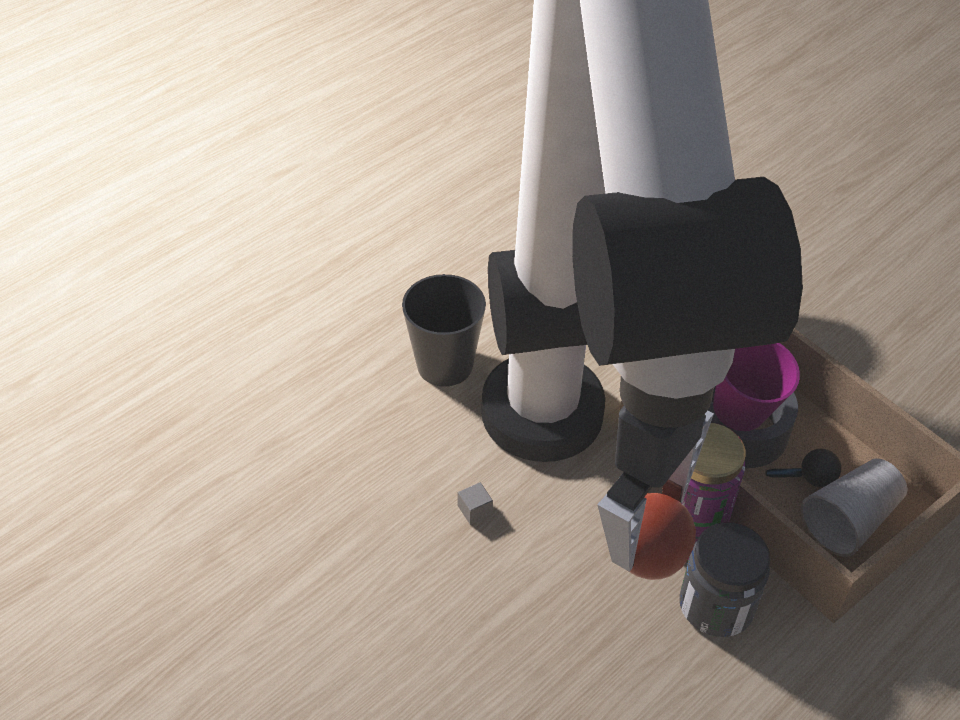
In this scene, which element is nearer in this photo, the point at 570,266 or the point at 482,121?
the point at 570,266

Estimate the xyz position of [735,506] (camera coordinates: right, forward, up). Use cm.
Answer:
(25.2, 118.4, -14.4)

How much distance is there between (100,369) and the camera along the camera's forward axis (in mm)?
1346

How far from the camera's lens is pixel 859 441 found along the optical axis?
1.29 meters

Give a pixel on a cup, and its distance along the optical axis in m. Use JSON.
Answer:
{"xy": [444, 314], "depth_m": 1.343}

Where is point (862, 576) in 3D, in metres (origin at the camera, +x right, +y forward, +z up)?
(0.351, 1.101, -0.198)

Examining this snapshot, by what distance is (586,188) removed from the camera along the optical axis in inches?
39.41

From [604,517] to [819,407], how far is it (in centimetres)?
57.1

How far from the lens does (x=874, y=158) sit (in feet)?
5.27

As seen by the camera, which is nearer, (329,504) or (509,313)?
(509,313)

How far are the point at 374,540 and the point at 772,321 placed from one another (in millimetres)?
619

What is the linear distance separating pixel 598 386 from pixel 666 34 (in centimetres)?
63.5

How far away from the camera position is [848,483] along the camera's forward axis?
1173 millimetres

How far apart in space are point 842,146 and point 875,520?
0.65 m

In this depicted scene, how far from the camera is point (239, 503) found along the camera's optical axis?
122.9cm

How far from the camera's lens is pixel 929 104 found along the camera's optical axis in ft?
5.53

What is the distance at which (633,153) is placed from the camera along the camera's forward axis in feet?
2.28

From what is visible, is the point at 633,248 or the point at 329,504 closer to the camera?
the point at 633,248
